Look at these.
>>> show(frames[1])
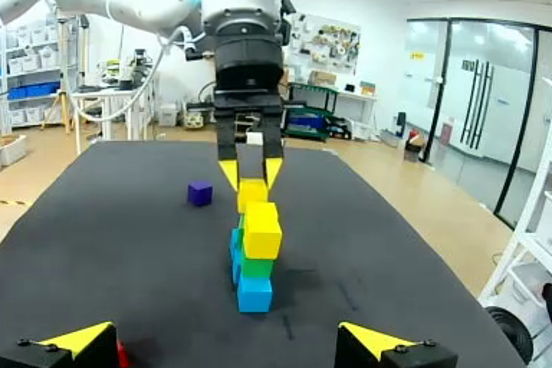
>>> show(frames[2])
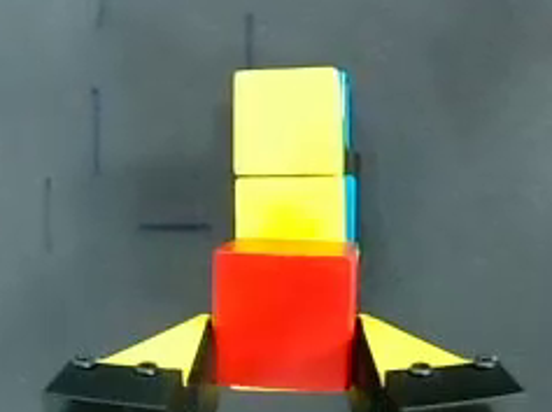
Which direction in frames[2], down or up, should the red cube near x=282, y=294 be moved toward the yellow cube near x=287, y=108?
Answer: up
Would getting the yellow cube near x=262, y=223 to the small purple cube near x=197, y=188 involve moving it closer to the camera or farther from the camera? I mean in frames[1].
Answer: farther
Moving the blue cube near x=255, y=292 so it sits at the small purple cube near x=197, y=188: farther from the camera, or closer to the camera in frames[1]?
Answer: farther
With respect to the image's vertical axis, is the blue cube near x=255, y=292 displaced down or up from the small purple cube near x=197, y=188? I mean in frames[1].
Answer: down
